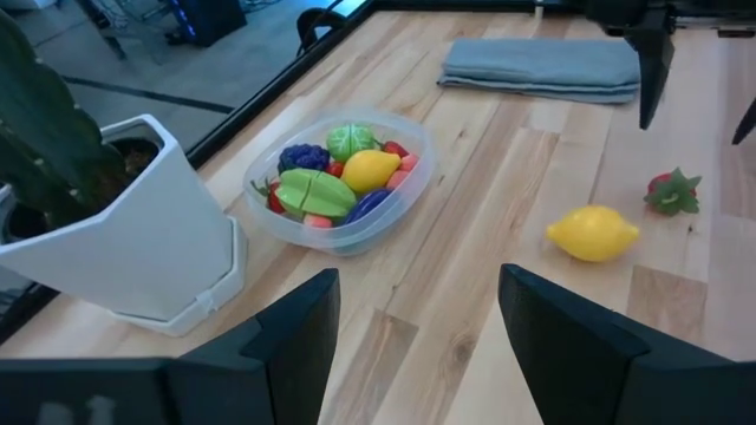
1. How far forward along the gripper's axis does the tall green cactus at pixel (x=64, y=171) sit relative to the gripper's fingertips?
14.1 cm.
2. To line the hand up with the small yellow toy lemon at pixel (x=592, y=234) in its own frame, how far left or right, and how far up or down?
14.8 cm right, 5.5 cm down.
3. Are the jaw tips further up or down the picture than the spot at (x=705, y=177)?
Down.
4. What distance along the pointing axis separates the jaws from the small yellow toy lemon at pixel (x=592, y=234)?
16.9 cm.
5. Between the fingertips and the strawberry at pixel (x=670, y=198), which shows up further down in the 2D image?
The fingertips.
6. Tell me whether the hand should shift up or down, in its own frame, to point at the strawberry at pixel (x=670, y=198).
Down.
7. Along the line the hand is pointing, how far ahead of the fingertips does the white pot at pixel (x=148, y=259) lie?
14.8 cm.
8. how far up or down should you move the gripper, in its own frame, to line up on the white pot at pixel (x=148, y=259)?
6.6 cm down.
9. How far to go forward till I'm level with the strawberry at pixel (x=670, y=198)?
20.1 cm.
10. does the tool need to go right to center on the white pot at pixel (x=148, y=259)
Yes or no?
No.
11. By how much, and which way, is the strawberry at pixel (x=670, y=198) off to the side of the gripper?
22.6 cm right.
